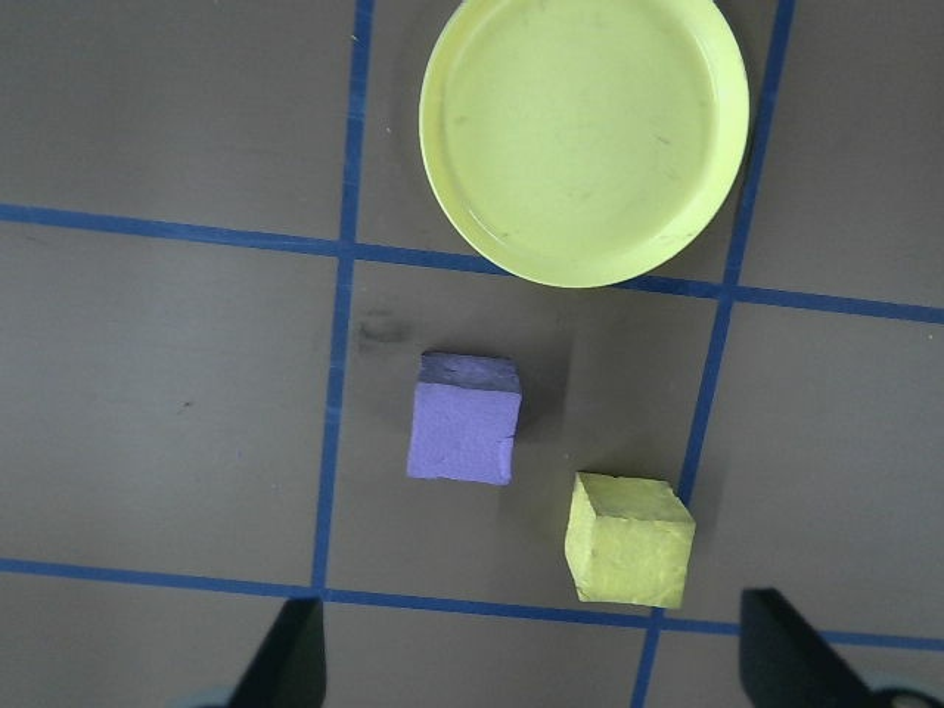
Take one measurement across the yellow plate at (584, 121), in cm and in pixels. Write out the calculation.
Real size ≈ 18.8 cm
Opposite edges: (421, 143), (744, 143)
Size in pixels = 744 - 421 = 323 px
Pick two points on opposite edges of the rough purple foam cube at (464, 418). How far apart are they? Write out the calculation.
Real size ≈ 5.7 cm
Opposite edges: (414, 413), (515, 424)
Size in pixels = √((515 - 414)² + (424 - 413)²) = 102 px
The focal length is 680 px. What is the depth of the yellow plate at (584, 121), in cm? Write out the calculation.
Distance = focal length × real size / size in pixels = 680 × 18.8 / 323 = 39.6 cm
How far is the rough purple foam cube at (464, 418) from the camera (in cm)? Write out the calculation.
Distance = focal length × real size / size in pixels = 680 × 5.7 / 102 = 38.0 cm
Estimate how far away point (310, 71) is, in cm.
39.9
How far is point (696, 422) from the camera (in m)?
0.457
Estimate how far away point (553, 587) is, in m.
0.485
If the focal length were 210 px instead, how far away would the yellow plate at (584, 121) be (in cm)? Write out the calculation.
Distance = focal length × real size / size in pixels = 210 × 18.8 / 323 = 12.2 cm
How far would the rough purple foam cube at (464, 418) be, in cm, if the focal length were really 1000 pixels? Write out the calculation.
Distance = focal length × real size / size in pixels = 1000 × 5.7 / 102 = 55.9 cm
